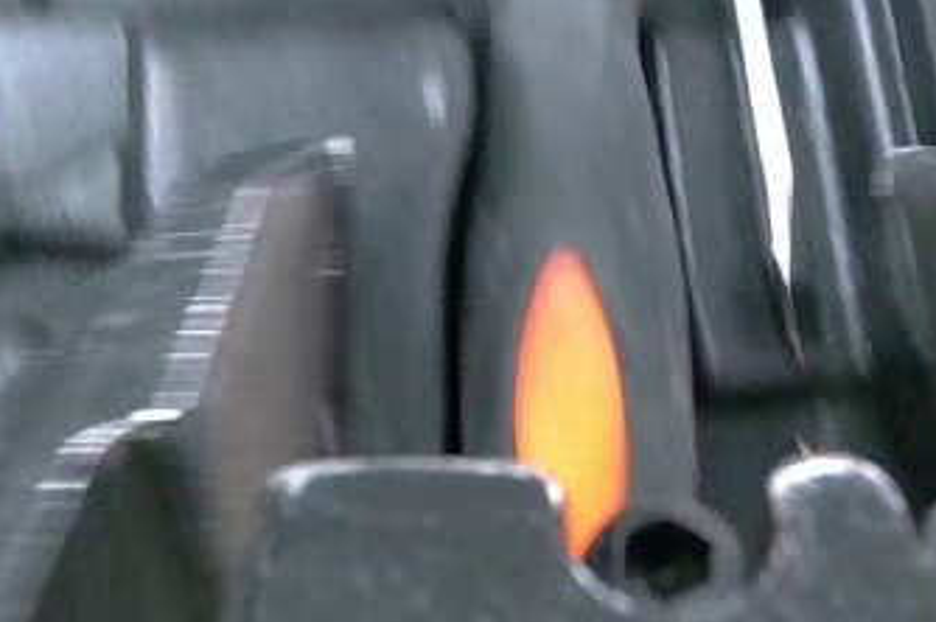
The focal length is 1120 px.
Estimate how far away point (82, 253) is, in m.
0.109
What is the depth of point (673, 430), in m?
0.112
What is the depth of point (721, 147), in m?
0.134
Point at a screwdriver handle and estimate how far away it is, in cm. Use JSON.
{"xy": [573, 382], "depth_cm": 11.0}
